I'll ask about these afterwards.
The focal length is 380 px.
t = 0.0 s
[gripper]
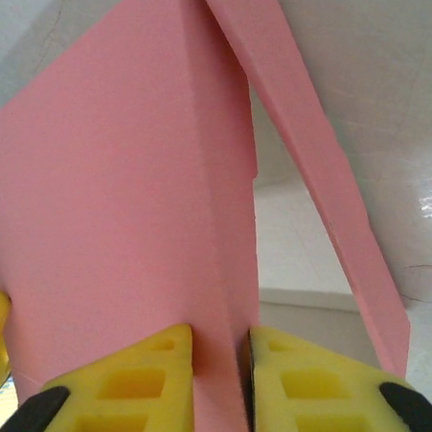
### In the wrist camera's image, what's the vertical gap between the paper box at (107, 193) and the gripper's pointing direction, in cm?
up 3 centimeters

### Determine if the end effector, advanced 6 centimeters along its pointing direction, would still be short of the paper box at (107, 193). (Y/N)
N

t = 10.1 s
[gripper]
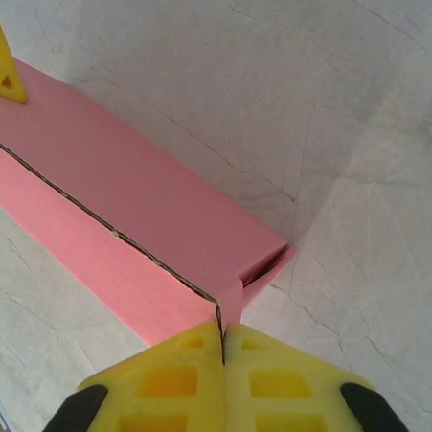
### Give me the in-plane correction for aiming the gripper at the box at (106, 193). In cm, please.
left 4 centimeters, up 2 centimeters

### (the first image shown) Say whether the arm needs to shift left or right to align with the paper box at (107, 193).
left

